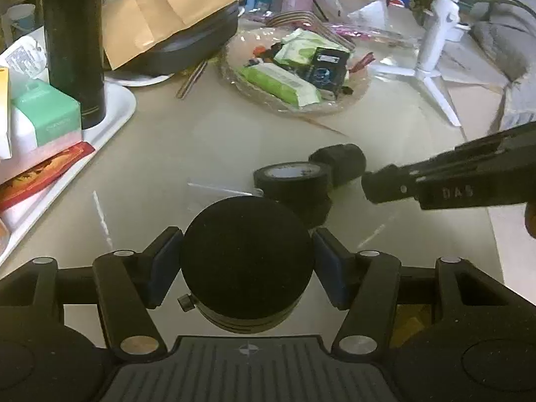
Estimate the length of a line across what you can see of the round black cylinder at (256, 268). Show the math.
Physical size ≈ 4.9 cm
Endpoints: (185, 232), (303, 293)
Size in the image = sqrt((303 - 185)^2 + (293 - 232)^2) = 133 px
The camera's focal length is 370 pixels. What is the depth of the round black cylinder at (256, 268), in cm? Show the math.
Distance from the camera = focal length * physical size / size in the image = 370 * 4.9 / 133 = 13.6 cm
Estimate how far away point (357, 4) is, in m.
0.670
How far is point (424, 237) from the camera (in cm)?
33.8
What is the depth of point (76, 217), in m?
0.303
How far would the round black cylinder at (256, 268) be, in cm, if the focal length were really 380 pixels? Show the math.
Distance from the camera = focal length * physical size / size in the image = 380 * 4.9 / 133 = 14.0 cm
